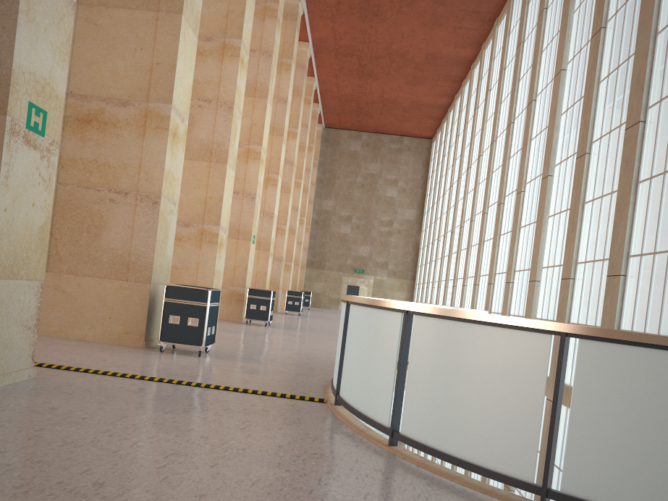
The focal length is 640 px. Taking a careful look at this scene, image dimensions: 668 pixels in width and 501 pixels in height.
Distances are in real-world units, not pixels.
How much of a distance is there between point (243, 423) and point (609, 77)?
14.5 m

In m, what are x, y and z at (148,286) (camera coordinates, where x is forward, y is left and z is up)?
(14.56, 4.26, -0.82)

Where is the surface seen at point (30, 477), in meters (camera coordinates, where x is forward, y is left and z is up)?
(5.09, 2.49, -1.86)

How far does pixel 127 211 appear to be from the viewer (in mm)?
14716

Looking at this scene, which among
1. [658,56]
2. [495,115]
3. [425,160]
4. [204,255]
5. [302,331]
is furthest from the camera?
[425,160]

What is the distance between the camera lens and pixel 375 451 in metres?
7.39

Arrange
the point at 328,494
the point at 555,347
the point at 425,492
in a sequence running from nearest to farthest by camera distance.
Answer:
the point at 328,494
the point at 425,492
the point at 555,347

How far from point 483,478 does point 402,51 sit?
27.3 metres

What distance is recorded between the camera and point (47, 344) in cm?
1316

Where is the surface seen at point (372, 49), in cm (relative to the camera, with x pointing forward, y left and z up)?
(4179, -242, 1271)

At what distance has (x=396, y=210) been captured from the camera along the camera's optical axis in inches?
2444

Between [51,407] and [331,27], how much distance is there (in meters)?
35.1

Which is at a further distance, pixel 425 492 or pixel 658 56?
pixel 658 56

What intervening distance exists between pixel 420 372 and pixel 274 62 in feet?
78.8

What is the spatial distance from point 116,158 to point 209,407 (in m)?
8.12

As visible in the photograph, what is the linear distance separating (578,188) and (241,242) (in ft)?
47.7

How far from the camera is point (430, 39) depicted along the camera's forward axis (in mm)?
39190

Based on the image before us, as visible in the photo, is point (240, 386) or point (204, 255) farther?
point (204, 255)

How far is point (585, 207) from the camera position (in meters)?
18.0

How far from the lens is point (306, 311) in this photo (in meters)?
48.6

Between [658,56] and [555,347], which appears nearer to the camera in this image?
[658,56]

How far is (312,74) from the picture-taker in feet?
157

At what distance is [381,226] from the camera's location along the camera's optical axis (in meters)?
62.0
